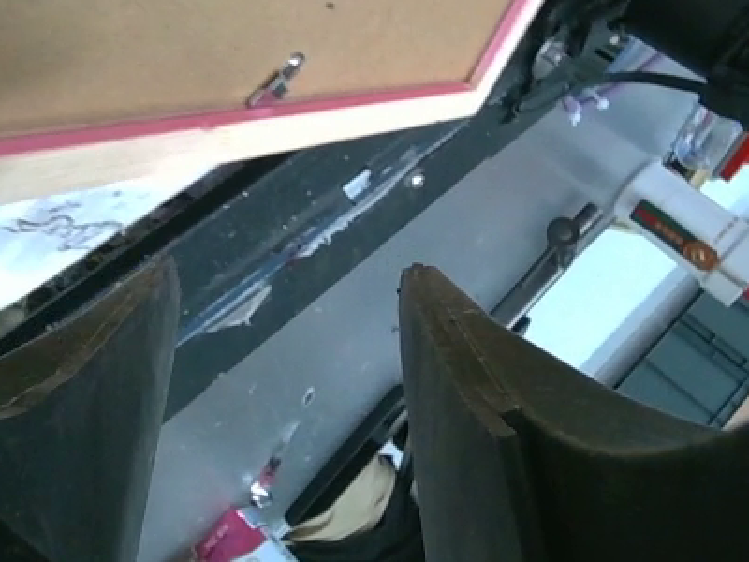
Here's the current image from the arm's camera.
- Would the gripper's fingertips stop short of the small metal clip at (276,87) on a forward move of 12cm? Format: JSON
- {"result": false}
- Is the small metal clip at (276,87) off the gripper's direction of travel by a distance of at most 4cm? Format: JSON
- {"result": true}
